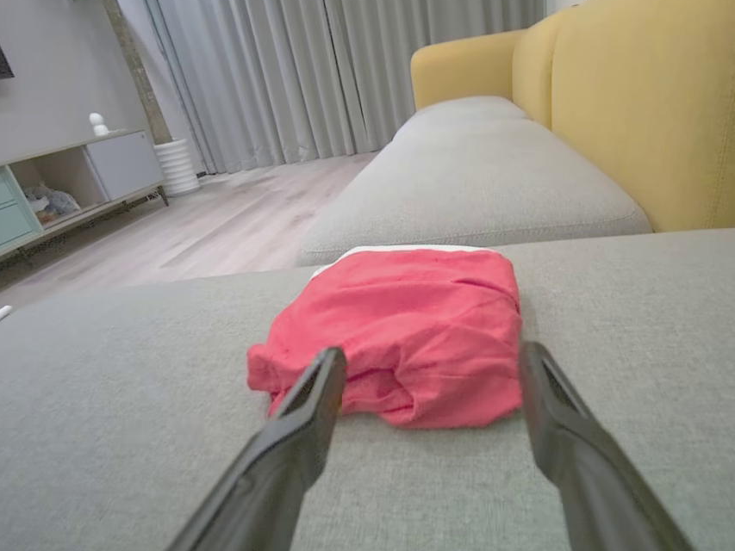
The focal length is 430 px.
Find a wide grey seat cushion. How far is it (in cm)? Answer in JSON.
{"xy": [476, 181], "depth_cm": 72.7}
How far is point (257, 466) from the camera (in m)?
0.07
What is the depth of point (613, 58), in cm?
79.7
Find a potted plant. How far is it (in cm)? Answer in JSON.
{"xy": [173, 155], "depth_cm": 297.4}
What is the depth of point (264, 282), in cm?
44.3
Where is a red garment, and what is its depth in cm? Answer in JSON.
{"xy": [414, 308], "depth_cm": 25.5}
